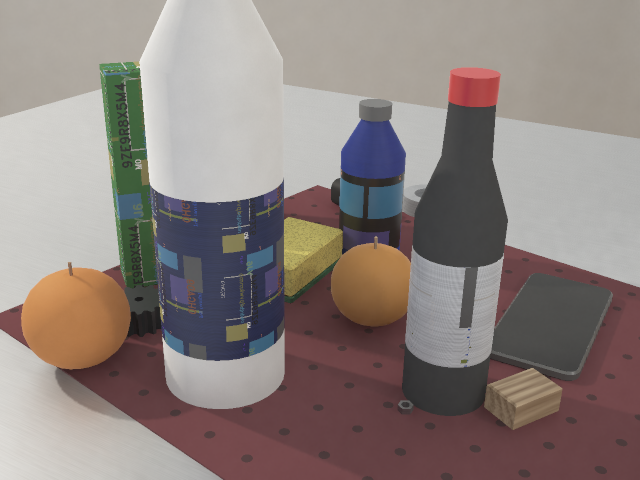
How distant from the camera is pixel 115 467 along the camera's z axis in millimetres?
481

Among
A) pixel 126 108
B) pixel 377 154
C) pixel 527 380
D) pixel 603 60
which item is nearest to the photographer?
pixel 527 380

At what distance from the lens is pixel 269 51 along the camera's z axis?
45.9 centimetres

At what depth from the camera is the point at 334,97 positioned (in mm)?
1325

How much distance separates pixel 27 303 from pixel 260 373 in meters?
0.175

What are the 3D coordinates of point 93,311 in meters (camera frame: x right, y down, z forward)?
(-0.160, 0.050, 0.542)

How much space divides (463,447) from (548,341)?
0.146 metres

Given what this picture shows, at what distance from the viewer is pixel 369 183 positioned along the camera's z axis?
2.285 ft

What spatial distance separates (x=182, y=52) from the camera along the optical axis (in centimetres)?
43.8

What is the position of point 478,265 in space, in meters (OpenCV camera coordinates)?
(0.100, 0.016, 0.483)

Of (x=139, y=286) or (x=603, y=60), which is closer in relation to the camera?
(x=139, y=286)

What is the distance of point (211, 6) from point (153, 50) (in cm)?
4.4

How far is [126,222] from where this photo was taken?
661mm

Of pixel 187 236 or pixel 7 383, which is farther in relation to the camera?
pixel 7 383

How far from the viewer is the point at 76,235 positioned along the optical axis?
0.794 metres

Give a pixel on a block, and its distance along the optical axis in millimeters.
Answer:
(522, 398), 515 millimeters

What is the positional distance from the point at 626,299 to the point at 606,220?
188 mm

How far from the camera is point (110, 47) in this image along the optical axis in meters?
2.888
